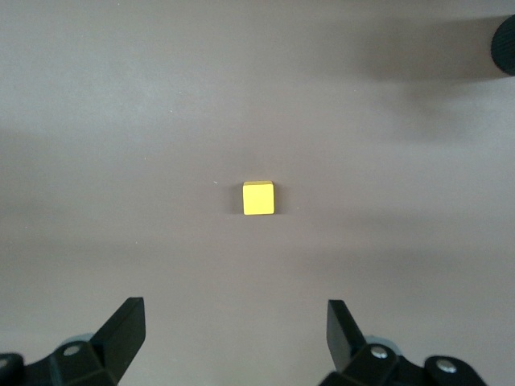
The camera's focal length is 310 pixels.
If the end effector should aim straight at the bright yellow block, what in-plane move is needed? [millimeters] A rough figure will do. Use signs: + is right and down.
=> [+13, -22]
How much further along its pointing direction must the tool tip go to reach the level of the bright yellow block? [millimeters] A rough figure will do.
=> 351
